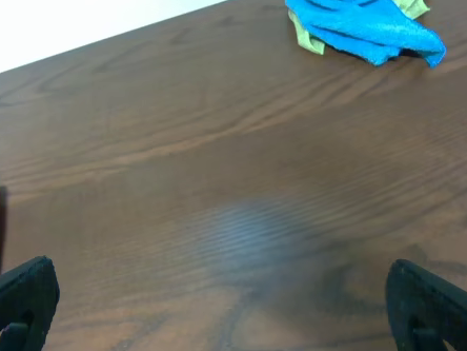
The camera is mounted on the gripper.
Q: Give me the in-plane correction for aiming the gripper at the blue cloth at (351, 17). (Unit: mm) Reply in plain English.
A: To point right at the blue cloth, I need to shift 167 mm right and 57 mm up.
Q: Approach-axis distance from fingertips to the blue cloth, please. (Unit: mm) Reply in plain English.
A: The gripper's remaining advance to be level with the blue cloth is 393 mm.
